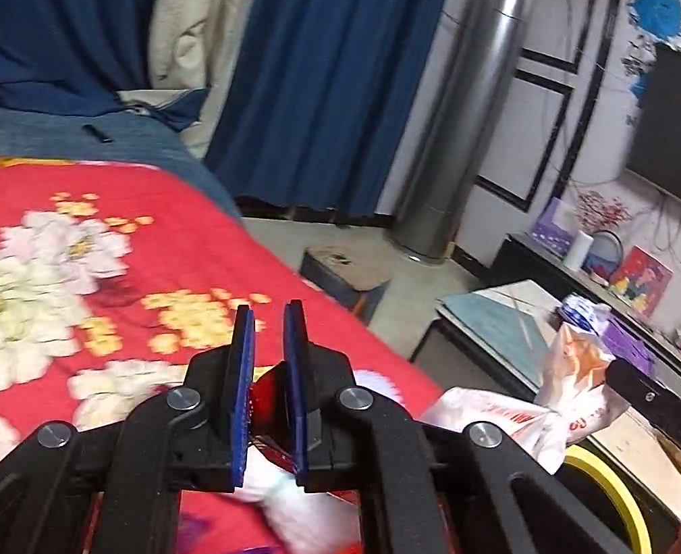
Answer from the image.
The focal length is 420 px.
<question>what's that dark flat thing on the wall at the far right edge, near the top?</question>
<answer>looks like a tv screen</answer>
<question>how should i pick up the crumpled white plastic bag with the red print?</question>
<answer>gently, by the bunched-up part</answer>
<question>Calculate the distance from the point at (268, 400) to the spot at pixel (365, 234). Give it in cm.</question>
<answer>247.9</answer>
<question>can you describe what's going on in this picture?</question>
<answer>it's a tilted view of a room, with black gripper fingers with blue edges in front of a red floral bed cover. behind that there are dark blue curtains, a tall silvery cylinder standing on the floor and a small box-like stool. on the right there's a table with a plastic bag by it and a dark cabinet with assorted things on top.</answer>
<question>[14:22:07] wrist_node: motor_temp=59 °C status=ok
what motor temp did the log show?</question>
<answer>the log shows a motor temp of 59 °c.</answer>
